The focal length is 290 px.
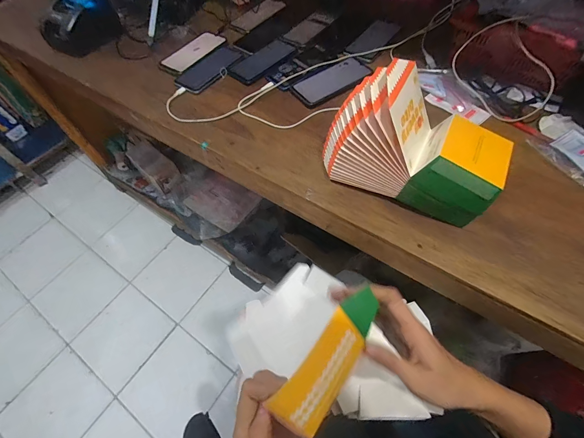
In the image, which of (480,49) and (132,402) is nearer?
(480,49)

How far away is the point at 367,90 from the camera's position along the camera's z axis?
370mm

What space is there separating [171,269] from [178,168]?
0.456 meters

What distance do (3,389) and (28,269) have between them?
20.67 inches

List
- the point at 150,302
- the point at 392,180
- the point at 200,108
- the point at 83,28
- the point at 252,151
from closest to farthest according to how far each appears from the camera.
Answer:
the point at 392,180, the point at 252,151, the point at 200,108, the point at 83,28, the point at 150,302

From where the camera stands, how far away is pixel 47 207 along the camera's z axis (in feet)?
4.969

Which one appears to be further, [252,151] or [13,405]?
[13,405]

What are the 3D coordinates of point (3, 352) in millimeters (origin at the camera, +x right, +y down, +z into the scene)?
(-1132, 523, 1141)

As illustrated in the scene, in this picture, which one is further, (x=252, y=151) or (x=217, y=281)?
(x=217, y=281)

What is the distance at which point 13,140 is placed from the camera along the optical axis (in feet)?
4.889

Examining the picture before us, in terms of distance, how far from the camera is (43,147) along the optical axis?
5.236ft

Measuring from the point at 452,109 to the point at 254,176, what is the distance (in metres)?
0.399

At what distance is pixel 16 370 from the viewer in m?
1.103

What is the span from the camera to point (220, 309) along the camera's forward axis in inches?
47.59

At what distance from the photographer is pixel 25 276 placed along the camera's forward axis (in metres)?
1.349

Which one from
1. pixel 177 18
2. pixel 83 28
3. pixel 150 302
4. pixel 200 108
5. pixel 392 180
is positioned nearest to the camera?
pixel 392 180

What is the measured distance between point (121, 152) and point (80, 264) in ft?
1.772

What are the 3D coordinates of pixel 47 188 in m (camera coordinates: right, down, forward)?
(-1.316, -0.162, 1.566)

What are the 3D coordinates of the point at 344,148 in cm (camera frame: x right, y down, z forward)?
(7.5, -10.2, 41.7)

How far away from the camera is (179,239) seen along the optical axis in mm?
1391

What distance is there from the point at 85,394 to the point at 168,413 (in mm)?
319

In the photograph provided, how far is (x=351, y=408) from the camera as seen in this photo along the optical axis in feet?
1.447

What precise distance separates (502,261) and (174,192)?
3.622ft
